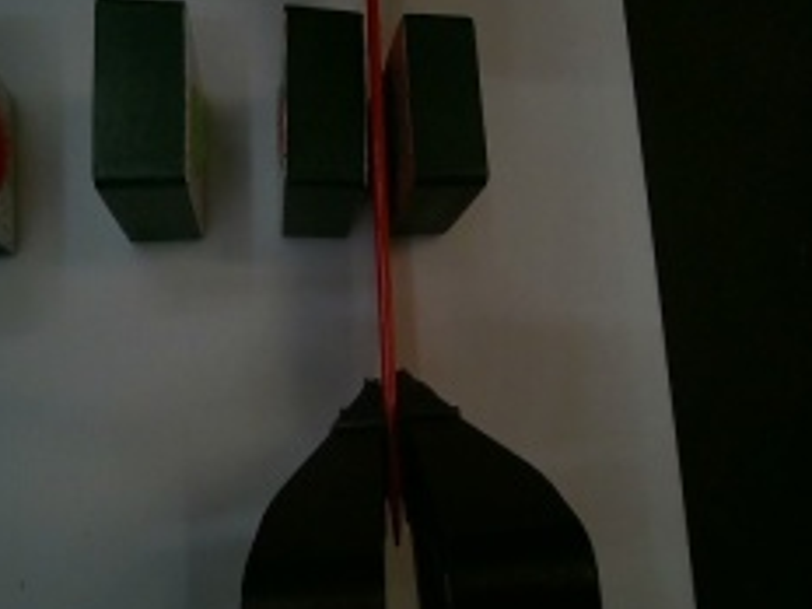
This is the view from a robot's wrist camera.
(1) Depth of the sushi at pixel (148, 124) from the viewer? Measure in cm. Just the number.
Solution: 11.7
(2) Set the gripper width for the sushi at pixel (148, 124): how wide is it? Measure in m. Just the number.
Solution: 0.020
